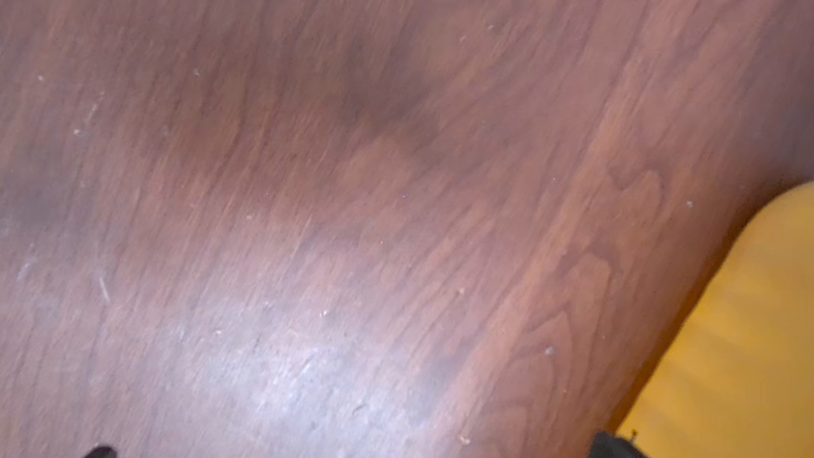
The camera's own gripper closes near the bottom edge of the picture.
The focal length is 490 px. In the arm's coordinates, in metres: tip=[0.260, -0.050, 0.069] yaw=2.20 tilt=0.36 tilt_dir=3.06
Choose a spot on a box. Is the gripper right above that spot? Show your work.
Box: at (808, 335)
Where the gripper would land: (324, 313)
Gap right in the image ≈ 0.133 m
Gap up in the image ≈ -0.002 m
Image right, in the arm's axes = (cos(yaw), sin(yaw)) = (cos(2.20), sin(2.20)) = (-0.589, 0.808)
Image up, in the arm's axes = (-sin(yaw), cos(yaw)) = (-0.808, -0.589)
Move = gap right × image right + gap up × image up = 0.133 × (-0.589, 0.808) + (-0.002) × (-0.808, -0.589) = (-0.077, 0.109) m
Goal = tip + move = (0.260, -0.050) + (-0.077, 0.109) = (0.183, 0.059) m
Length of the move = √((-0.077)² + 0.109²) = 0.133 m
Lined up (within 0.02 m)? 0.133 ≥ 0.02, so no
